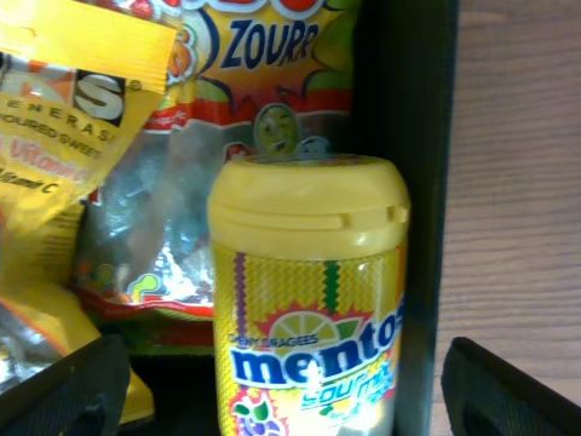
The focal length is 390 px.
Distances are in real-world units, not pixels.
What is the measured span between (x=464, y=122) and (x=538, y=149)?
35 millimetres

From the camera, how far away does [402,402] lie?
112 millimetres

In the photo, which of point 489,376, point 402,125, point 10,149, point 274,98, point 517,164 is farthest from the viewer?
point 517,164

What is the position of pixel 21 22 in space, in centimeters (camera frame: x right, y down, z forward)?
(-7.7, -5.6, 11.0)

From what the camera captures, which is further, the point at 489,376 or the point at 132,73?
the point at 132,73

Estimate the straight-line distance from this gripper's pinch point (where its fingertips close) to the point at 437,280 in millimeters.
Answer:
44

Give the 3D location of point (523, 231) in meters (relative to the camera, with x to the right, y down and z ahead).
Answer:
(0.105, 0.006, 0.178)

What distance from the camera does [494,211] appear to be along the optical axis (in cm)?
17.5

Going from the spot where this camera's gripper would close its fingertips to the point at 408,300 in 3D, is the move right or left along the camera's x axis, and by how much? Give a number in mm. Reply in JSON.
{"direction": "right", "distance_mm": 35}

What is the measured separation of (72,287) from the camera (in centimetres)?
15.0

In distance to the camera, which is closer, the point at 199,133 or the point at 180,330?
the point at 199,133

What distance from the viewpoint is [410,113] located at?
11.1 centimetres

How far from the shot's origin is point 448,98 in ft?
0.299

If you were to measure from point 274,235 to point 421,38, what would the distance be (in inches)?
2.57

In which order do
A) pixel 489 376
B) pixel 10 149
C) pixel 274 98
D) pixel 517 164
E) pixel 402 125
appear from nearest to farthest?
pixel 489 376 < pixel 10 149 < pixel 402 125 < pixel 274 98 < pixel 517 164

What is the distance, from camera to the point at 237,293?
9.7 cm

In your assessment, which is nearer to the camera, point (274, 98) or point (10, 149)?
point (10, 149)

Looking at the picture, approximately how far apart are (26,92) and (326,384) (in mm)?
113

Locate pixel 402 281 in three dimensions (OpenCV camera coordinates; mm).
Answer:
(29, 17, 104)

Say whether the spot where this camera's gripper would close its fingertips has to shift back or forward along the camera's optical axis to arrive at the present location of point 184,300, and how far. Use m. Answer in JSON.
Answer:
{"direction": "forward", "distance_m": 0.049}

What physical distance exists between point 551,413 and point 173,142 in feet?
0.412

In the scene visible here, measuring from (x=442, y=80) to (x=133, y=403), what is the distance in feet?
0.449

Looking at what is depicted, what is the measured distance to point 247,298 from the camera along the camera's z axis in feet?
0.313

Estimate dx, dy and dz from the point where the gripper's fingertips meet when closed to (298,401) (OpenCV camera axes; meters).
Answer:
(0.005, 0.013, 0.004)

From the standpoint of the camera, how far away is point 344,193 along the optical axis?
0.089 m

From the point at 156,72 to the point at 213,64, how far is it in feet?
0.065

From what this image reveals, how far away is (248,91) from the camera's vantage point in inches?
5.31
